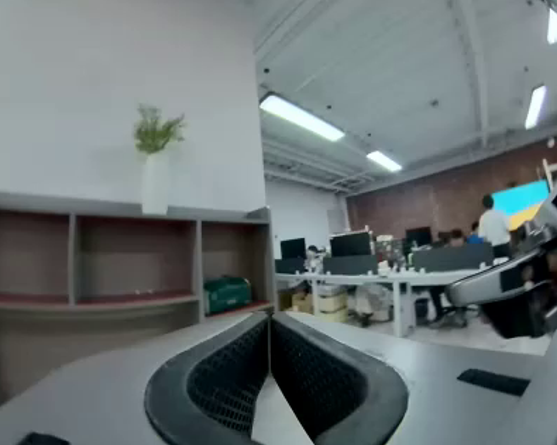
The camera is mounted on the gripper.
So how far away from us is the point at <447, 124> in this picture? (Unit: m) 2.41 m
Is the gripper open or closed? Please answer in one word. Closed
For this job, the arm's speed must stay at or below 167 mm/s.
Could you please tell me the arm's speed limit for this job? 167 mm/s
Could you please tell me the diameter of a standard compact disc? A standard compact disc is 120 millimetres in diameter.
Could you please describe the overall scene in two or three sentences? A dark two-fingered gripper reaches over a pale surface in an office-like room. On the left is a grey shelf unit with reddish-brown compartments, a white vase of greenery on top and a green item in one compartment. In the background there are white desks with monitors, a few people and a brown wall with a bright screen.
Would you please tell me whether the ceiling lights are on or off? The ceiling lights are on.
